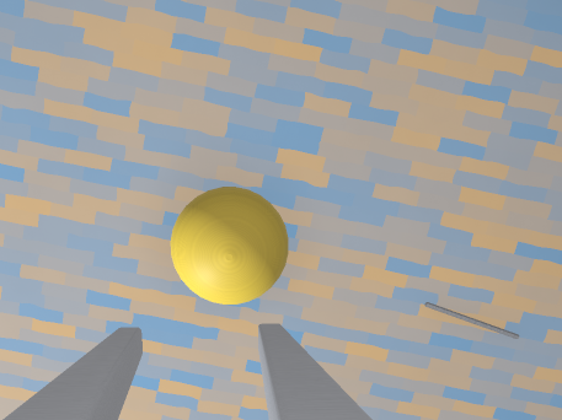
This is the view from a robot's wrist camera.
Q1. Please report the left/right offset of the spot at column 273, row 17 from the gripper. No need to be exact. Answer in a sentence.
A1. To line the gripper up with the spot at column 273, row 17, it needs to move 4 cm to the right.

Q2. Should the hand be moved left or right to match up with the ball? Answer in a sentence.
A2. In this image, the ball sits on the gripper's right.

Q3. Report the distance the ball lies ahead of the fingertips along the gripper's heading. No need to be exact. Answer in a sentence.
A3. The remaining forward travel before the fingers are even with the ball is 9 cm.

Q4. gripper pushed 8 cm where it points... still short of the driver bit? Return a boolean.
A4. true

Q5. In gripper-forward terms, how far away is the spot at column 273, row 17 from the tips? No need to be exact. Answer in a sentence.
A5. Depth-wise, along the approach, the spot at column 273, row 17 lies in front of the fingers by 16 cm.

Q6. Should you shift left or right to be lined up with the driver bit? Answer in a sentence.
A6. Aligning the TCP with the driver bit requires a shift to the right.

